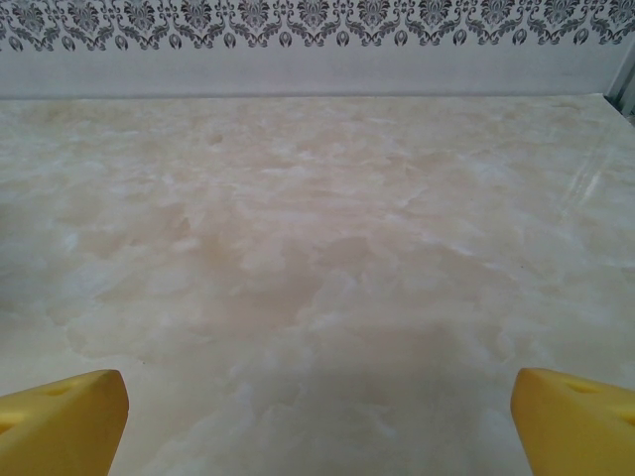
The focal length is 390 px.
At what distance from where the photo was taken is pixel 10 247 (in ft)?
0.846

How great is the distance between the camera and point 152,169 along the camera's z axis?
0.318 meters

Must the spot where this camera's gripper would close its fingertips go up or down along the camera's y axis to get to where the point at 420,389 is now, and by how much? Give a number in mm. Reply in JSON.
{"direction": "down", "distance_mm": 34}

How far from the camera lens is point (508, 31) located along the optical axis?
38.9 centimetres

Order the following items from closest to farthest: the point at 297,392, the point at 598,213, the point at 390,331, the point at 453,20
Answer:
the point at 297,392 < the point at 390,331 < the point at 598,213 < the point at 453,20

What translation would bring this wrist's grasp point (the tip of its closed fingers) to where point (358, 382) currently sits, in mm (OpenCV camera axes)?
(19, 31, 92)

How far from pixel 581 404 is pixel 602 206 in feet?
0.830

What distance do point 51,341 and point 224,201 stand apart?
136mm

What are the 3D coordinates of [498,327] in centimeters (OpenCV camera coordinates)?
(9.5, 4.5, 20.4)

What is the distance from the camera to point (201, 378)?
18.9cm

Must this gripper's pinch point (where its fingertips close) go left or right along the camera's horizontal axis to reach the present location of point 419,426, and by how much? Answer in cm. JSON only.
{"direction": "right", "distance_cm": 4.4}

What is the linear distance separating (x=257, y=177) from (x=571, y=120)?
28.9 cm

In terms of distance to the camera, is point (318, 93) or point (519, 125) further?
point (318, 93)

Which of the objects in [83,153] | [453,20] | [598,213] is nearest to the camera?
[598,213]

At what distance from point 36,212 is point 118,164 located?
0.237 ft

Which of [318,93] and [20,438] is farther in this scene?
[318,93]

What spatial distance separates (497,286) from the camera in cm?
22.3

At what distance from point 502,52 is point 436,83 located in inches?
2.82

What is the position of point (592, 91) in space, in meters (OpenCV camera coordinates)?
(0.294, -0.161, 0.412)

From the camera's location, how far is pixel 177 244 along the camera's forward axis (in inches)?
10.05

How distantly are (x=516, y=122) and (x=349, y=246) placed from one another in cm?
22.2

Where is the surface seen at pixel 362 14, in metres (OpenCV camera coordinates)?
(0.045, -0.228, 0.387)

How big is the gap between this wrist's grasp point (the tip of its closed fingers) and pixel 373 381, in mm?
101

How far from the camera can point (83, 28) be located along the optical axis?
1.340 feet

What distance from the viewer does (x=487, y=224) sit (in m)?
0.259

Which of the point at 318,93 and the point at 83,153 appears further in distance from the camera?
the point at 318,93

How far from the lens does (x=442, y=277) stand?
229 millimetres
